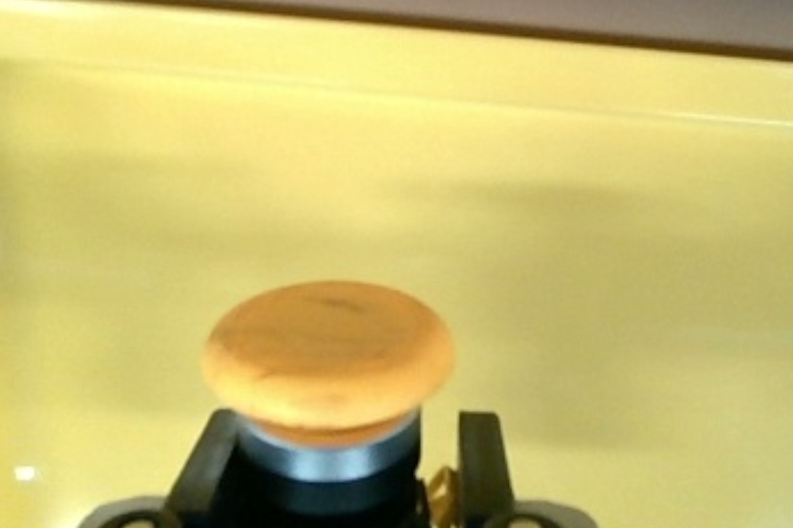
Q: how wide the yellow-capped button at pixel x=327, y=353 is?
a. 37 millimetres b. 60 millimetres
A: a. 37 millimetres
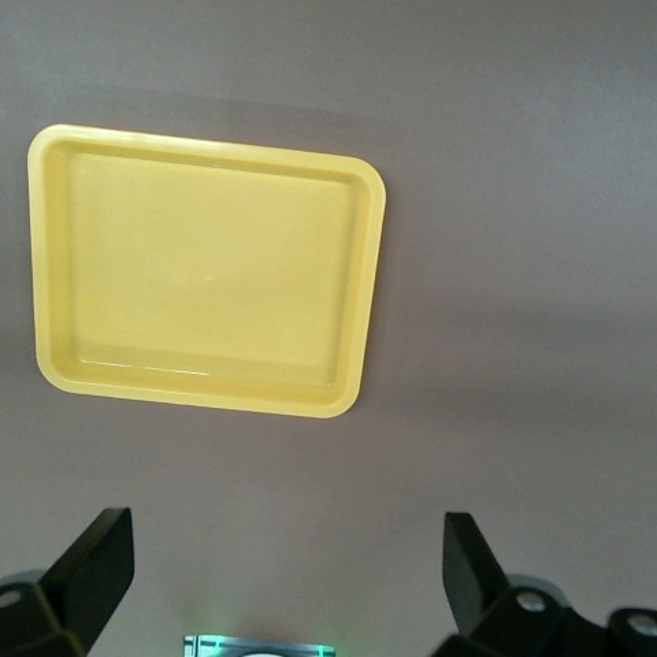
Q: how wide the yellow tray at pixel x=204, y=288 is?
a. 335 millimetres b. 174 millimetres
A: a. 335 millimetres
